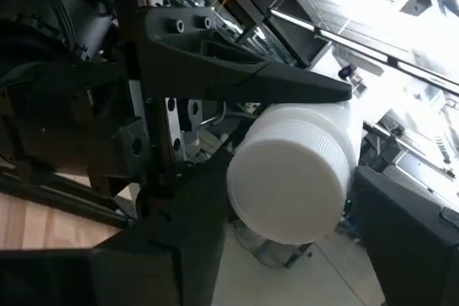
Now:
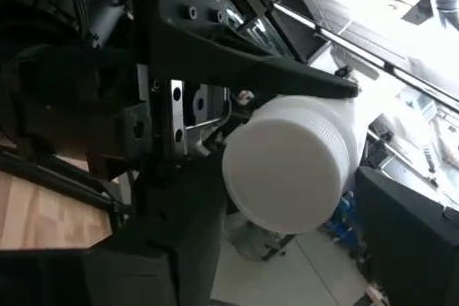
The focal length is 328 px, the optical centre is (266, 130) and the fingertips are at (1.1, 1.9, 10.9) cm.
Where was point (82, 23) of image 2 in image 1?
[68, 35]
